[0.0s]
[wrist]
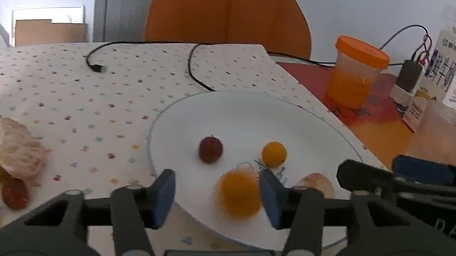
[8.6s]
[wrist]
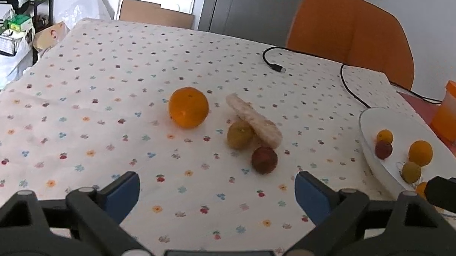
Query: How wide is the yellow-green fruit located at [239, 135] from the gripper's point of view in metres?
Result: roughly 0.025 meters
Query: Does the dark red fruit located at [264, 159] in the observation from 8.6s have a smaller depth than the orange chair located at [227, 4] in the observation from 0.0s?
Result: yep
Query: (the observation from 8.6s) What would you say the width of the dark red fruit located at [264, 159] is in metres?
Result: roughly 0.026 meters
